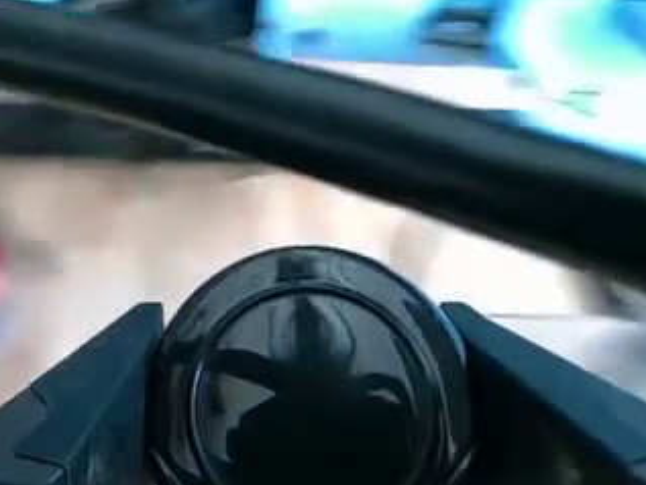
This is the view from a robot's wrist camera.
How far is the spot at pixel (9, 345) from me, looking through this camera? [cm] -> 45.5 cm
Based on this photo, what's the distance between the spot at pixel (504, 443) and the spot at pixel (402, 243)? [cm] -> 51.6 cm
how far the spot at pixel (80, 473) from the spot at pixel (323, 312)
[cm] -> 3.3 cm
depth of the spot at pixel (530, 27)
[cm] -> 241.1 cm
The spot at pixel (323, 312) and the spot at pixel (272, 237): which is further from the camera? -> the spot at pixel (272, 237)
Work out how far the spot at pixel (504, 443) is from the camera's viewpoint. [cm] -> 8.3 cm
Which is further off, the spot at pixel (402, 243) or the spot at pixel (80, 473)? -> the spot at pixel (402, 243)
